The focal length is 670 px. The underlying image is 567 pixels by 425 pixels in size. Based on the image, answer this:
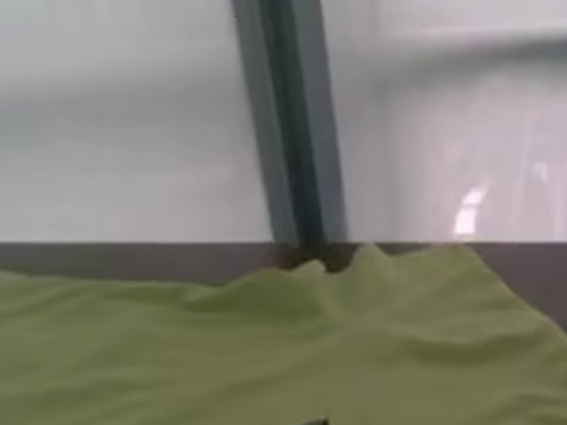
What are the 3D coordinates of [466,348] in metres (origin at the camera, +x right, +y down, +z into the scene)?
(0.092, 0.069, 0.326)

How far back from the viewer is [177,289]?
414mm

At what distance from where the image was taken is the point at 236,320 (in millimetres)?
383

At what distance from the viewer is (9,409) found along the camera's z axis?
13.34 inches

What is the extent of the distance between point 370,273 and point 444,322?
0.062 m

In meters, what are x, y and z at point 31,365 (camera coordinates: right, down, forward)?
(-0.126, 0.079, 0.369)

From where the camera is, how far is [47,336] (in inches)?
15.41

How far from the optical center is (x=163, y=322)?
391mm

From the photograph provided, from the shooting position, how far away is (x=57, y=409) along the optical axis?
33.3cm

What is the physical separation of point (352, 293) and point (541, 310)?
10.8cm

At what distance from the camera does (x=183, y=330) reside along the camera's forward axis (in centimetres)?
38.2

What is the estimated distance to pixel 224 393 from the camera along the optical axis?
327 mm

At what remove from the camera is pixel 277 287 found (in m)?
0.391

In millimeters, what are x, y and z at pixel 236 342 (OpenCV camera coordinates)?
(-24, 69, 365)
